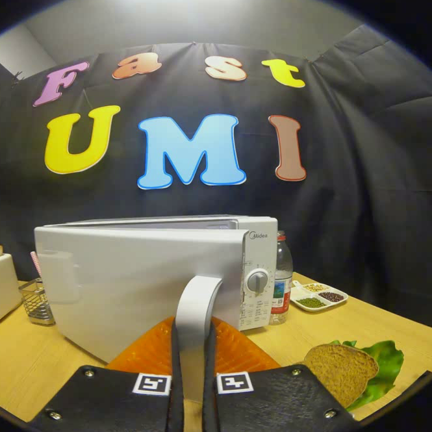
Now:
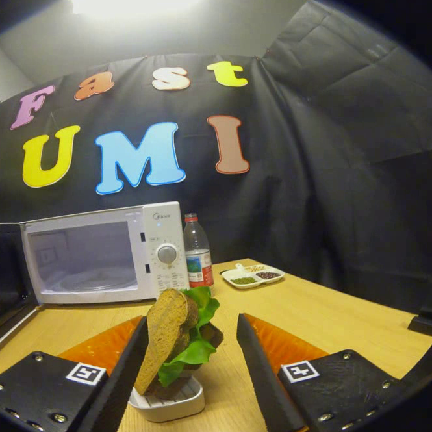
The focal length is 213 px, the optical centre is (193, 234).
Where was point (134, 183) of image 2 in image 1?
[186, 180]
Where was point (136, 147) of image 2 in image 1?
[189, 138]
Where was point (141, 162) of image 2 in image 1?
[196, 156]
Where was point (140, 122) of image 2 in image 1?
[193, 110]
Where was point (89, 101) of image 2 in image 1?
[130, 81]
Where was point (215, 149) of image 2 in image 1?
[275, 151]
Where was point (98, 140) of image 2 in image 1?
[142, 125]
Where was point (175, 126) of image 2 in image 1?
[234, 120]
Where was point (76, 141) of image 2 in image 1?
[115, 123]
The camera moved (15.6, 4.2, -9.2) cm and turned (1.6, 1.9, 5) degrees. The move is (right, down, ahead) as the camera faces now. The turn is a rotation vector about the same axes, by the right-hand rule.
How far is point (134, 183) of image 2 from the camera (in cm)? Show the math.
In image 1: (186, 180)
Lens distortion: too large to triangulate
Depth by eye ≈ 74.2 cm
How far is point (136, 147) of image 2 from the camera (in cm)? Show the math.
In image 1: (189, 138)
Lens distortion: too large to triangulate
Depth by eye ≈ 74.2 cm
